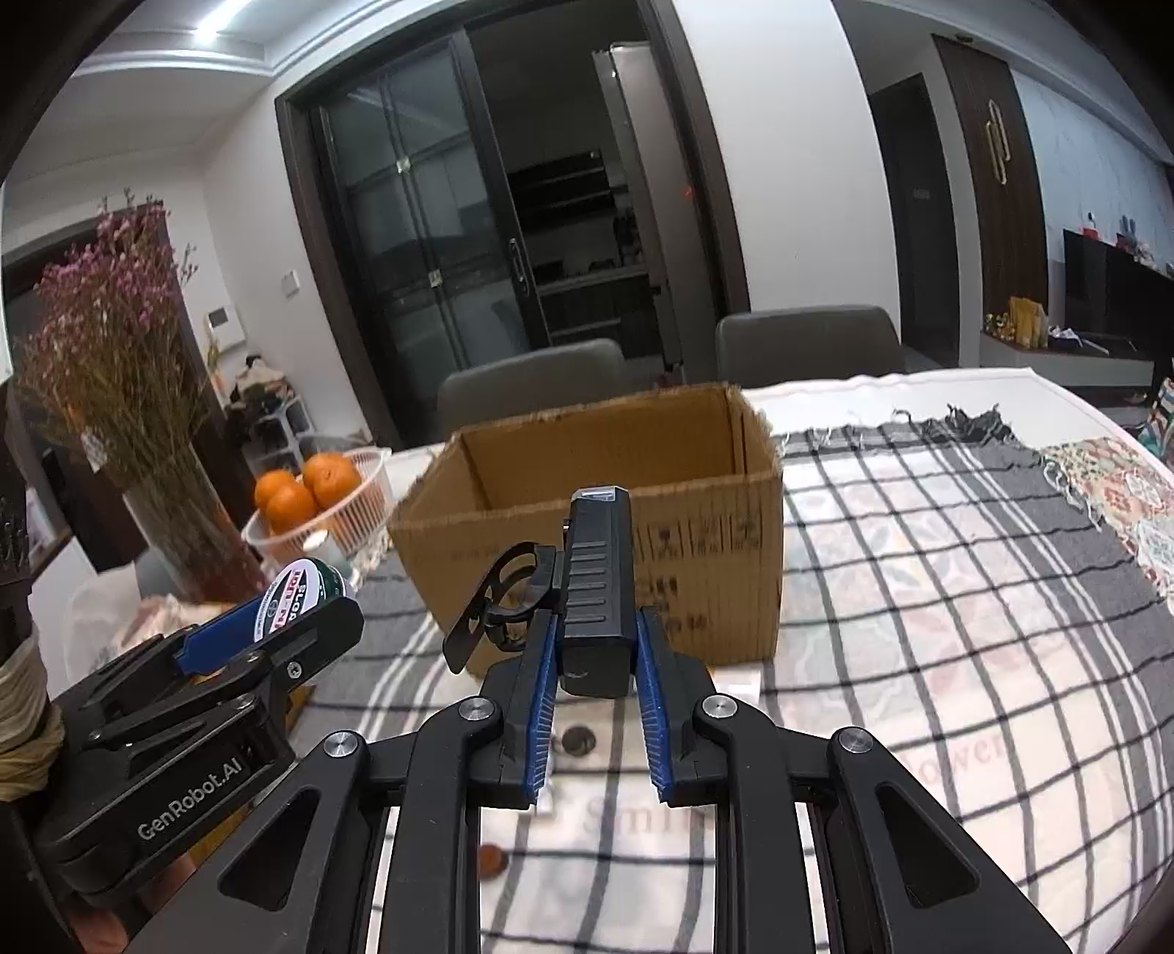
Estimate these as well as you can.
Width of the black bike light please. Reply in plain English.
The real-world width of the black bike light is close to 1.7cm.
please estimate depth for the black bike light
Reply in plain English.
The camera sees the black bike light at a depth of 10.6cm.
